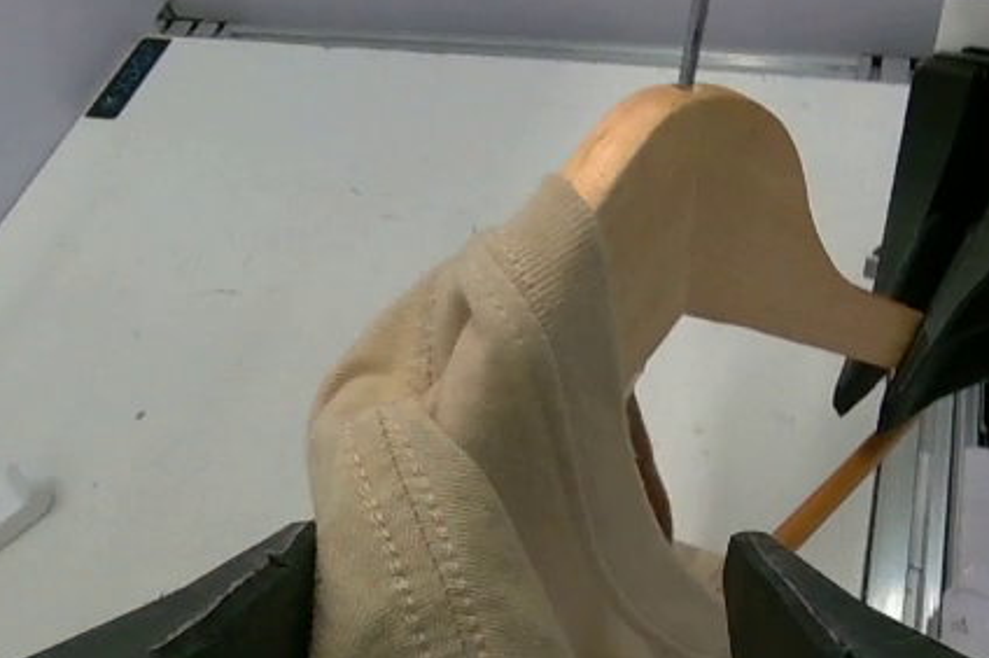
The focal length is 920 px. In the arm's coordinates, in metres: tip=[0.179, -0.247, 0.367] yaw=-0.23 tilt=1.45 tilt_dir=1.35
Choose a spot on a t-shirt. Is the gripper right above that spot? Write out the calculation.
T-shirt: at (486, 579)
Spot straight below the gripper: (528, 550)
Error right in the picture ≈ -0.004 m
Error up in the picture ≈ -0.010 m
Picture right, in the arm's axes = (cos(yaw), sin(yaw)) = (cos(-0.23), sin(-0.23)) = (0.974, -0.228)
Picture up, in the arm's axes = (-sin(yaw), cos(yaw)) = (0.228, 0.974)
Move = error right × picture right + error up × picture up = -0.004 × (0.974, -0.228) + (-0.010) × (0.228, 0.974) = (-0.006, -0.009) m
Target = tip + move = (0.179, -0.247) + (-0.006, -0.009) = (0.173, -0.256) m
Length of the move = √((-0.006)² + (-0.009)²) = 0.011 m
Lined up (within 0.02 m)? 0.011 < 0.02, so yes
